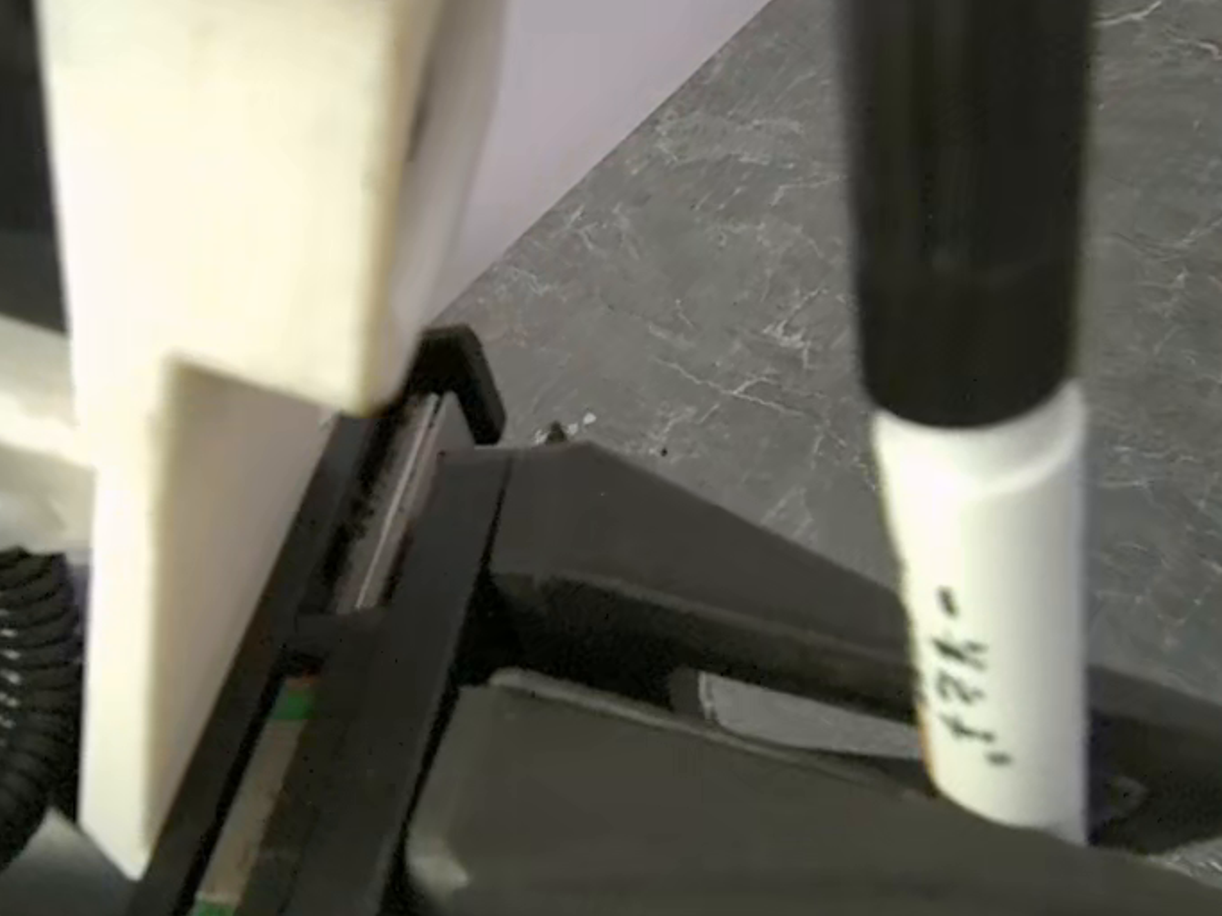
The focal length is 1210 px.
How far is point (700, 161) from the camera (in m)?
0.633
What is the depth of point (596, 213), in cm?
66.3
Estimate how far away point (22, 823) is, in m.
0.129
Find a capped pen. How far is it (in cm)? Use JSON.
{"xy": [977, 578], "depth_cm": 8.7}
